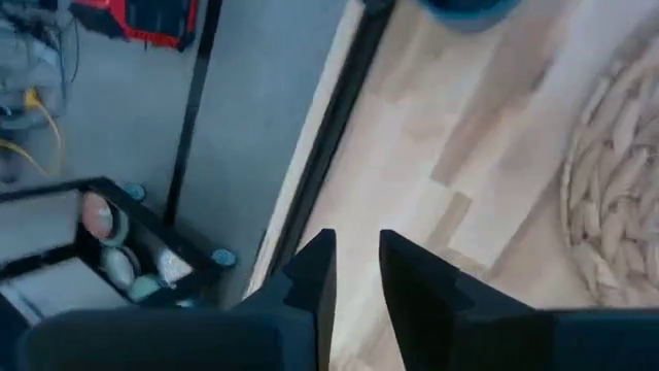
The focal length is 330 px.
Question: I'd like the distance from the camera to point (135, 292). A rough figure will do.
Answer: around 53 in

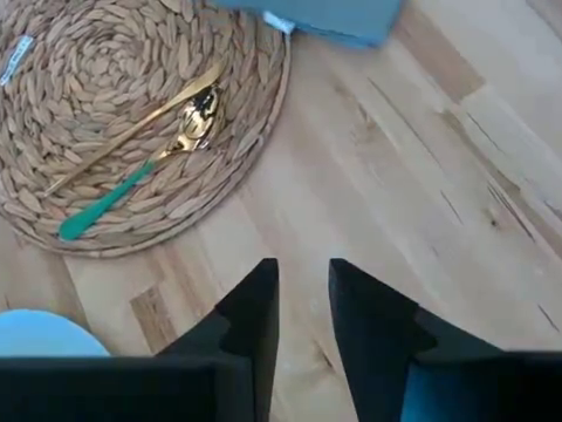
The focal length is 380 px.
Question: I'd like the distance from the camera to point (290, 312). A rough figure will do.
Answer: around 12 in

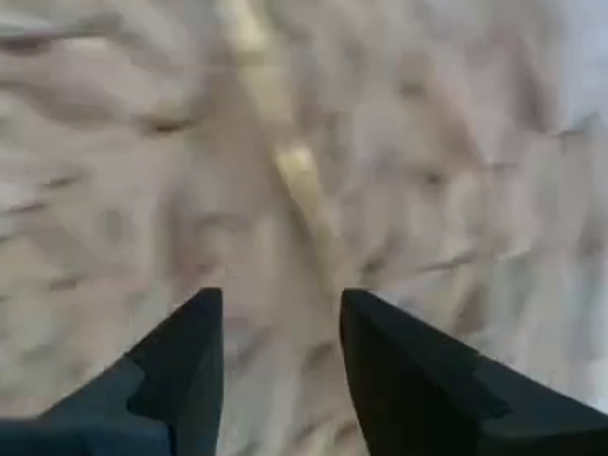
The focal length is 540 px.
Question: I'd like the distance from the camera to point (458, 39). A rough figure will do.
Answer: around 6 in

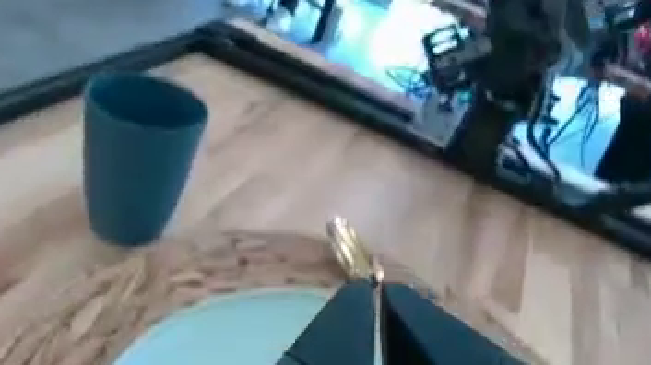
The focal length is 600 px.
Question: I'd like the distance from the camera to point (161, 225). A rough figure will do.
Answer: around 16 in

